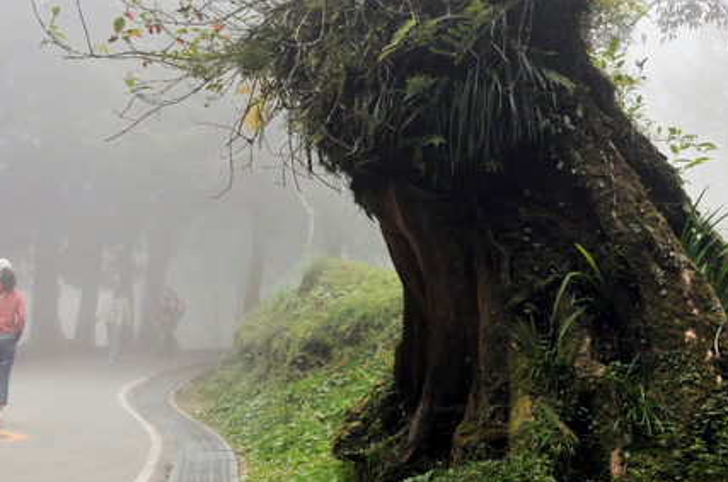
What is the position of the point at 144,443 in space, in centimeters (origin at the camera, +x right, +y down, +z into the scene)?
(-302, 279, 1074)

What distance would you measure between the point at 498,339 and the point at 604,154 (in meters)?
1.42

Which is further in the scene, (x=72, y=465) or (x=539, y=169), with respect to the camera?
(x=72, y=465)

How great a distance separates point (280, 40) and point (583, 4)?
2.13m

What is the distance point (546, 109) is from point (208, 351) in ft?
108

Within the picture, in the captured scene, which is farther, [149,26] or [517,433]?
[149,26]

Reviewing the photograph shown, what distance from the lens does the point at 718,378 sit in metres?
4.01

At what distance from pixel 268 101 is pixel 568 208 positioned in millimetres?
2358

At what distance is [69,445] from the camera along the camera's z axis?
10.5 meters

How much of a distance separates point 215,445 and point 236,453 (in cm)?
65

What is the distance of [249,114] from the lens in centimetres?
643

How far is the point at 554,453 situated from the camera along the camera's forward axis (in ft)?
13.5

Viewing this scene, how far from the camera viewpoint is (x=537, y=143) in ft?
16.9

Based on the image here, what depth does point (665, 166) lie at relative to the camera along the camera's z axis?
5352 millimetres

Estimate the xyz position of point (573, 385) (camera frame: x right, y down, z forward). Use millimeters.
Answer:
(1229, 848, 4485)

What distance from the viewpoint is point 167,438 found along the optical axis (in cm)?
1132

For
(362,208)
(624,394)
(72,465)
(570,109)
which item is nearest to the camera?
(624,394)

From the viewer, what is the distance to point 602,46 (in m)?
6.74

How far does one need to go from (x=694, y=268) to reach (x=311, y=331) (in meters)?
11.2

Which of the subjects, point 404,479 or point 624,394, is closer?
point 624,394

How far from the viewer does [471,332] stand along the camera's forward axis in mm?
5618

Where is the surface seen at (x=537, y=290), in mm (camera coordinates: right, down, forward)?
(1139, 323, 5011)

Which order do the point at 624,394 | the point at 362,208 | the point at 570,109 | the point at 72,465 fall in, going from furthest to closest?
the point at 72,465 → the point at 362,208 → the point at 570,109 → the point at 624,394
